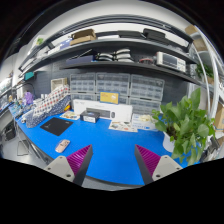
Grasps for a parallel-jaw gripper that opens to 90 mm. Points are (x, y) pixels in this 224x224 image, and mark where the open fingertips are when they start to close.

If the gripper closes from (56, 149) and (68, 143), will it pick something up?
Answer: No

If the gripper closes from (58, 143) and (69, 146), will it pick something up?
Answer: Yes

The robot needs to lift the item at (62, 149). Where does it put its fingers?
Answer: [[58, 142], [66, 150]]

